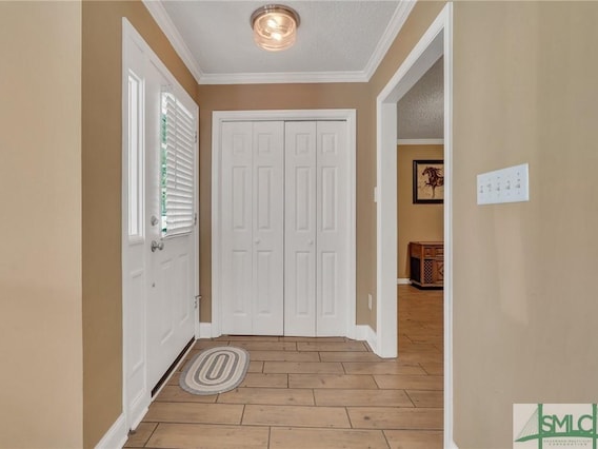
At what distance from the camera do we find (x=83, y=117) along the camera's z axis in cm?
119

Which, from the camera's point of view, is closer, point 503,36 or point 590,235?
point 590,235

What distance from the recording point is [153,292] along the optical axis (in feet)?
6.13

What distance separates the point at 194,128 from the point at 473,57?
2160 millimetres

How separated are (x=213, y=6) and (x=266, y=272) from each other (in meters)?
2.09

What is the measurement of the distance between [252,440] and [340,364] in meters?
1.02

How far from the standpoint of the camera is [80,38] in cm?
118

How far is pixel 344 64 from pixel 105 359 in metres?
2.70

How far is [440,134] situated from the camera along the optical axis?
518 cm

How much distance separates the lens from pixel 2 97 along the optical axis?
3.90ft

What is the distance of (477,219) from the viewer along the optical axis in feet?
4.13

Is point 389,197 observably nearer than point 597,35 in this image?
No

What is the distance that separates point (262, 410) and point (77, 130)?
171cm

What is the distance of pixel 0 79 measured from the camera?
119 cm

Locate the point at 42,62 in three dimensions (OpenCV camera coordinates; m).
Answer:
(-1.04, -0.65, 1.18)

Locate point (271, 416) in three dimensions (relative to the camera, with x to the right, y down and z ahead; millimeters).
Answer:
(-162, 1082, 1714)

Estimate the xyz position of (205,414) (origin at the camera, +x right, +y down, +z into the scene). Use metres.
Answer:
(-0.54, 1.08, 1.72)

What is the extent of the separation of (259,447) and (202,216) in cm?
192

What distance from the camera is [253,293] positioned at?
9.52 ft

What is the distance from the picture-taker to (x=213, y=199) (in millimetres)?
2827

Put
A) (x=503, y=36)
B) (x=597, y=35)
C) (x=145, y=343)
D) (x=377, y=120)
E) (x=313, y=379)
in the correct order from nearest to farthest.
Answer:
(x=597, y=35) < (x=503, y=36) < (x=145, y=343) < (x=313, y=379) < (x=377, y=120)

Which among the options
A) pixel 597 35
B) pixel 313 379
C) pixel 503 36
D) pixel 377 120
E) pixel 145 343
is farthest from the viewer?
pixel 377 120
